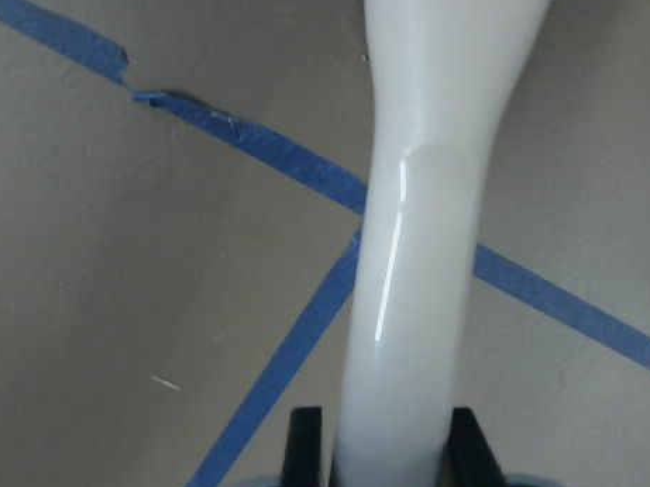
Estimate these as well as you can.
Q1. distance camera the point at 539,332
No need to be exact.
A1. around 21 centimeters

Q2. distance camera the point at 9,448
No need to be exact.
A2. around 23 centimeters

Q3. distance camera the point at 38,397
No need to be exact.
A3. around 22 centimeters

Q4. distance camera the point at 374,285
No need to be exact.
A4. around 12 centimeters

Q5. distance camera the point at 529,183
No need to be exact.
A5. around 19 centimeters

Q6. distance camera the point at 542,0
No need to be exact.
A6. around 11 centimeters

